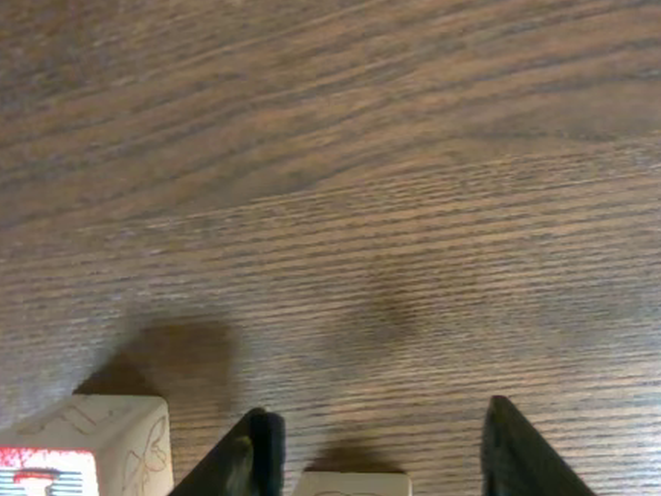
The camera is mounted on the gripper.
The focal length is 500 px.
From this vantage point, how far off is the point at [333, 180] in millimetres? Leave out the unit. 123
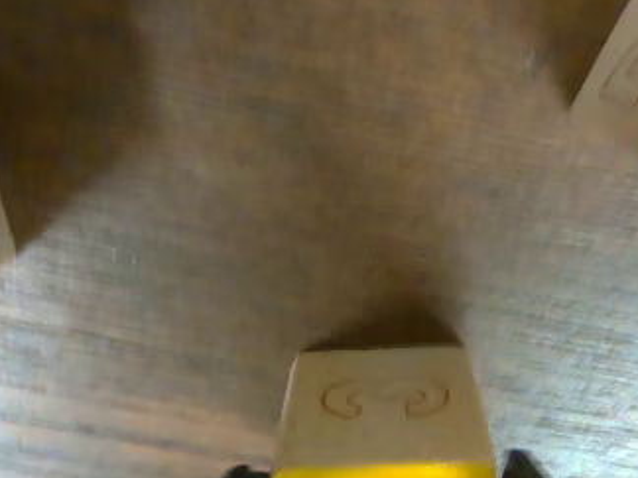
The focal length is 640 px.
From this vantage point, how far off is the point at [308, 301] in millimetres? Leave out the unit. 106
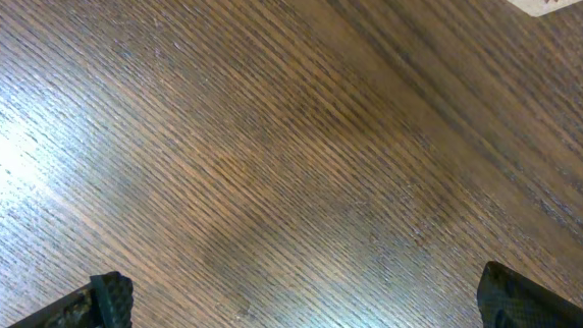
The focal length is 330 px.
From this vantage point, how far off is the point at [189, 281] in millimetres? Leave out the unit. 120
